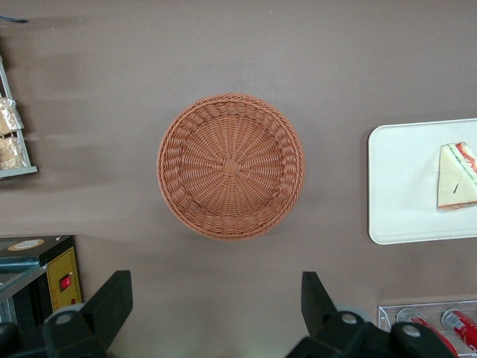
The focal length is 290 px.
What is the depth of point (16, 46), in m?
0.58
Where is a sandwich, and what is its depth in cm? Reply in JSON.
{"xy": [456, 178], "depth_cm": 61.8}
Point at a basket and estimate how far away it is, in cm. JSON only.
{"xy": [229, 166], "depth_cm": 61.6}
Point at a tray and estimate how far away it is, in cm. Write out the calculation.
Location: (406, 180)
Opposite edges: (422, 123), (423, 240)
Span in the image = sqrt((423 - 422)**2 + (240 - 123)**2) = 117 px
True span ~ 26.4 cm
Distance from the camera = focal length * true span / span in the image = 290 * 26.4 / 117 = 65.4 cm
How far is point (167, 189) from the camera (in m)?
0.58
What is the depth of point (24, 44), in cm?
58.5
